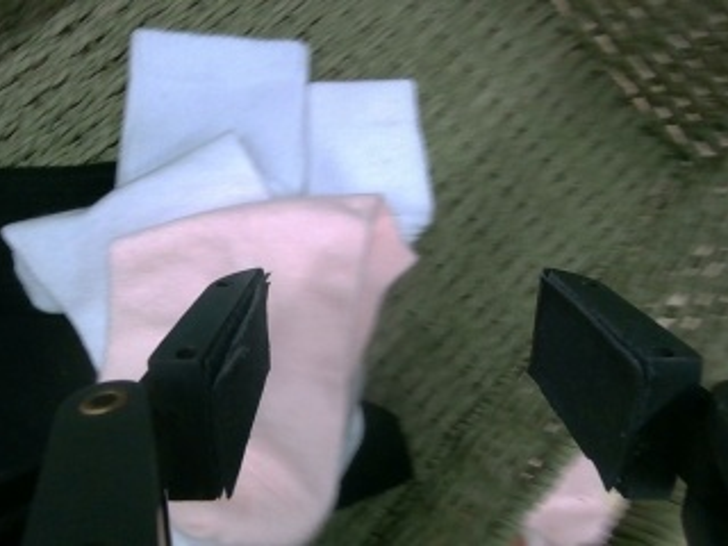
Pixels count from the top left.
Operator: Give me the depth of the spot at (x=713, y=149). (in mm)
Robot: ~239 mm
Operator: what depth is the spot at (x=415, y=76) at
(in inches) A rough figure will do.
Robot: ~9 in
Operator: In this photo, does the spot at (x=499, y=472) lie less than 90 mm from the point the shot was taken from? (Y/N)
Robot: N
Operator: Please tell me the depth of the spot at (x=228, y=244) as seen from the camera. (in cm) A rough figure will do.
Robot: ~15 cm
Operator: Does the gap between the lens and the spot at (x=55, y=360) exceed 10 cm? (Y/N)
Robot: Y
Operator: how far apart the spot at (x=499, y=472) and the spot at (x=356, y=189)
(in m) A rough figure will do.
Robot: ~0.12 m
